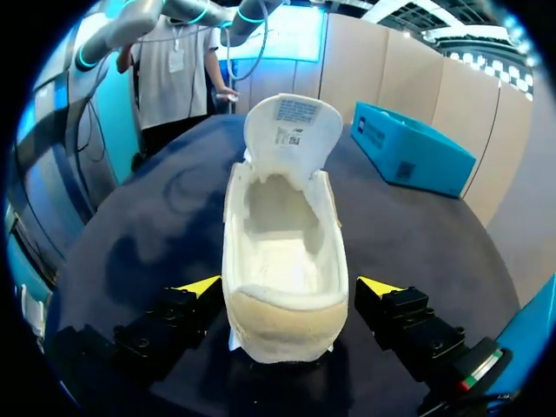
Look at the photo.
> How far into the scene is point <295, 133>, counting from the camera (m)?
approximately 0.15 metres
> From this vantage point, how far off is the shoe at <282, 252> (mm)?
approximately 185 millimetres
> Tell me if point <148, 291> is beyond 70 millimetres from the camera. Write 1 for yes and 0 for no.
1
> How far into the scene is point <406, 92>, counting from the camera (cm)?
approximately 137 centimetres
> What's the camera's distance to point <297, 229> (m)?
approximately 0.20 metres
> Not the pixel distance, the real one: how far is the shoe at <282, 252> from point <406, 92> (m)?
approximately 2.21 metres
